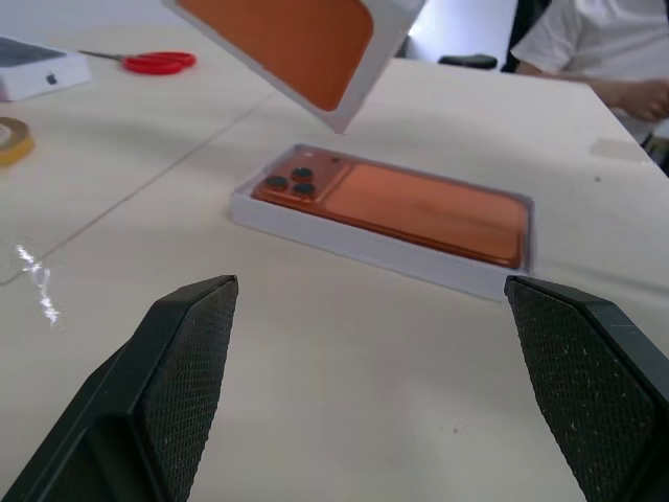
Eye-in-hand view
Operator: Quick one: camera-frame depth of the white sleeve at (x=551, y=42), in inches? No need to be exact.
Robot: 35 in
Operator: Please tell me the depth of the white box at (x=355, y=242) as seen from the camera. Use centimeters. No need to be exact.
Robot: 23 cm
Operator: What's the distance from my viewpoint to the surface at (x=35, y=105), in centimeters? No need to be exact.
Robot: 40 cm
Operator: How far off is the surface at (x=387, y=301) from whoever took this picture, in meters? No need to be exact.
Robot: 0.21 m
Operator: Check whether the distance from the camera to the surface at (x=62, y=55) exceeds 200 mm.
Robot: yes
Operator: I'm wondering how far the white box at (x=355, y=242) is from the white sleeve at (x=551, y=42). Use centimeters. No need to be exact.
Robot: 92 cm
